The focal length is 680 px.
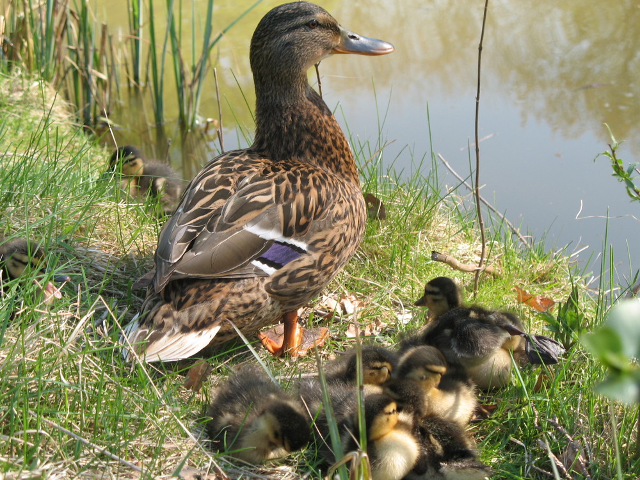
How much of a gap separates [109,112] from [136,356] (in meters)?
4.56

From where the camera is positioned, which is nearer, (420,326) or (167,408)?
(167,408)

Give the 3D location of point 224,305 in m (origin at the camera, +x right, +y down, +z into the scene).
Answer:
(-0.37, 0.25, 2.64)

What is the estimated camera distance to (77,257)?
3227mm

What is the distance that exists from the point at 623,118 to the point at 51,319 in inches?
184

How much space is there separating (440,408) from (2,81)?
4451 millimetres

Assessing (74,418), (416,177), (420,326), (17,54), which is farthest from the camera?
(17,54)

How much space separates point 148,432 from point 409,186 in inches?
95.4

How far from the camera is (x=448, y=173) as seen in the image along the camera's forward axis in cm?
504

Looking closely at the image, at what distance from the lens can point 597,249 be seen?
14.3 feet

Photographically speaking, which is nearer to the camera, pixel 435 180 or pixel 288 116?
pixel 288 116

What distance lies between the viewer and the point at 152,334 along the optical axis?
2.55 m

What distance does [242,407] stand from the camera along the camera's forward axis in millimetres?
2285

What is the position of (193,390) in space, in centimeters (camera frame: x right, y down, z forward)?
(-47, 56, 254)

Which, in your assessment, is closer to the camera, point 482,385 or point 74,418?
point 74,418

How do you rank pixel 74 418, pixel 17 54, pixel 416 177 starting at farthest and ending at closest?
pixel 17 54 > pixel 416 177 > pixel 74 418

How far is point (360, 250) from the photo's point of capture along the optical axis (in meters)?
3.73

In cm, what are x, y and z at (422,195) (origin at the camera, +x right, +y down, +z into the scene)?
(64, -28, 428)

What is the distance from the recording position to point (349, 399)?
2.25m

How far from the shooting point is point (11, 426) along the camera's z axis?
1883mm

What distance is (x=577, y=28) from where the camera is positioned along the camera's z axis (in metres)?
6.82

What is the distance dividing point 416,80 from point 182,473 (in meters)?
5.01

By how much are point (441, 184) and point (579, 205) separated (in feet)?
3.11
